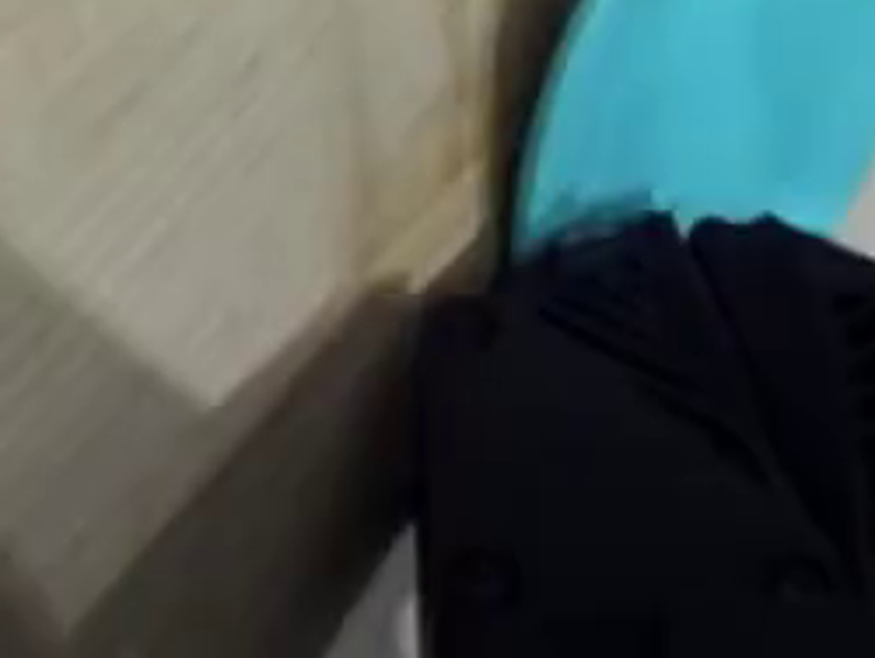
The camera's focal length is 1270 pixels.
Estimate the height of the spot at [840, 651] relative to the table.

63 millimeters

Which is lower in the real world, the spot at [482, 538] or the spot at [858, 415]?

The spot at [482, 538]

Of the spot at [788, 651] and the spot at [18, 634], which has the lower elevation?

The spot at [18, 634]

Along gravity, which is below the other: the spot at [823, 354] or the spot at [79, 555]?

The spot at [79, 555]

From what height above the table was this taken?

72 millimeters

